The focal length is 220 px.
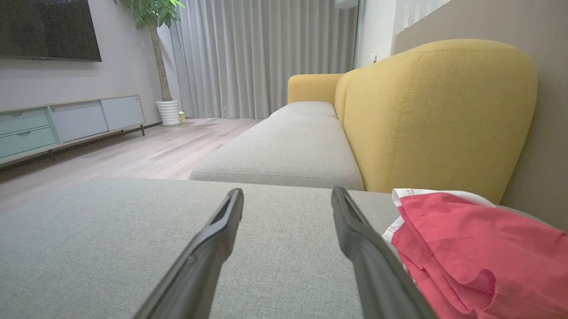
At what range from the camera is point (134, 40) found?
286.0 cm

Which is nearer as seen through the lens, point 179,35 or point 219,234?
point 219,234

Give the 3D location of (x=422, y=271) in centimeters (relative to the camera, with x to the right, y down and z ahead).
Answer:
(13.6, 9.3, 21.2)

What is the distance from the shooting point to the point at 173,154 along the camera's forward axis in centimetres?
198.4

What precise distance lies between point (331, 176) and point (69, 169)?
213.3cm

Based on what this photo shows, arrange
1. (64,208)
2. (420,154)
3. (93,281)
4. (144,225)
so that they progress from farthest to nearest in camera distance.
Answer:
(420,154) > (64,208) > (144,225) > (93,281)

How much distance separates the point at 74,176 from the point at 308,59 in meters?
3.268

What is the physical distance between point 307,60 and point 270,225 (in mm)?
3679

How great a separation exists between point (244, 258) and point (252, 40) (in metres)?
3.930

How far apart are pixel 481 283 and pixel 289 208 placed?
0.265 meters

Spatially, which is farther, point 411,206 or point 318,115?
point 318,115

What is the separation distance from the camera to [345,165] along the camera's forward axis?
69.0 cm

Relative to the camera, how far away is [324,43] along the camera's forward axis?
10.878 ft

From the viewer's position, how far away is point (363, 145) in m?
0.757

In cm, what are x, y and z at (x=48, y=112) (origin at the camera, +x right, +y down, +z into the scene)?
(-193.0, -53.4, 169.3)

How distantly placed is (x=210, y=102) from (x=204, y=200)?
3.968 meters

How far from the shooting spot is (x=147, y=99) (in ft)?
10.367

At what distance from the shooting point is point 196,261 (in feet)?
0.220

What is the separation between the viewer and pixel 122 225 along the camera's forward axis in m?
0.342

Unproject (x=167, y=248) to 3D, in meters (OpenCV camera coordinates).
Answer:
(-0.156, 0.096, 0.290)

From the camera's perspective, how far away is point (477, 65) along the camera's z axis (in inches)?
16.72

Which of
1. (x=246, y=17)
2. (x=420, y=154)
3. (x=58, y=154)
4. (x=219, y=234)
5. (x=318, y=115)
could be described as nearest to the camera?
(x=219, y=234)

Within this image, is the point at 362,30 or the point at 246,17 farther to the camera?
the point at 246,17
